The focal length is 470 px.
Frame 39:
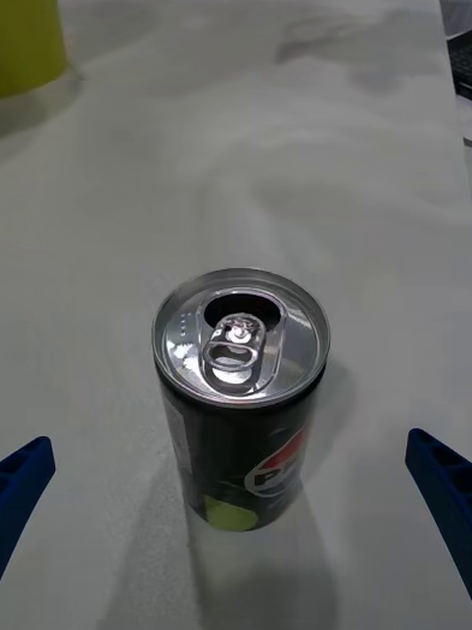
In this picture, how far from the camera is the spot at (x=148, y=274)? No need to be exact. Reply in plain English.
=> I'd say 305 millimeters.
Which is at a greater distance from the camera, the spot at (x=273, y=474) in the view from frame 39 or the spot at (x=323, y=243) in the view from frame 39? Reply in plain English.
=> The spot at (x=323, y=243) in the view from frame 39, I'd say.
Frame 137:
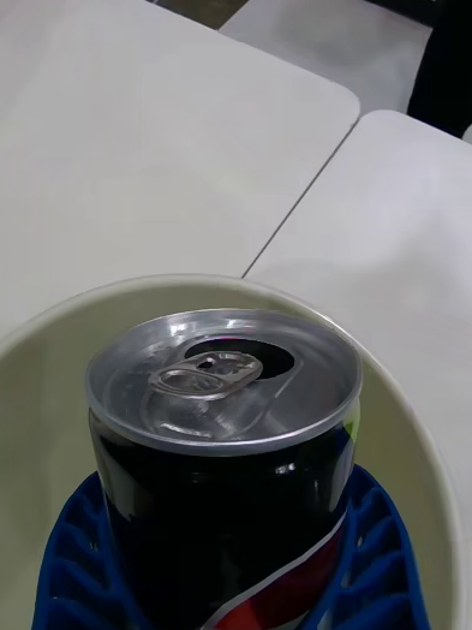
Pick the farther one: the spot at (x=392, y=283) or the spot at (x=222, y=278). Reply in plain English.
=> It's the spot at (x=392, y=283).
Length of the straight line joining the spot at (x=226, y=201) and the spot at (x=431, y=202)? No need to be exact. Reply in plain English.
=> It's about 228 millimeters.
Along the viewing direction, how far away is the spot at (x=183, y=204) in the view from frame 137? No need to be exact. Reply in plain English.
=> Estimated at 513 millimeters.
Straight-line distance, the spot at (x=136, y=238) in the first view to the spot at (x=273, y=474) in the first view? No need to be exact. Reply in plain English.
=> ~218 millimeters
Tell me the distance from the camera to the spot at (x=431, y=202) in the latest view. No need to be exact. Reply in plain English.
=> I'd estimate 521 millimeters.
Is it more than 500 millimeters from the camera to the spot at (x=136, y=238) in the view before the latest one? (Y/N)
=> N.
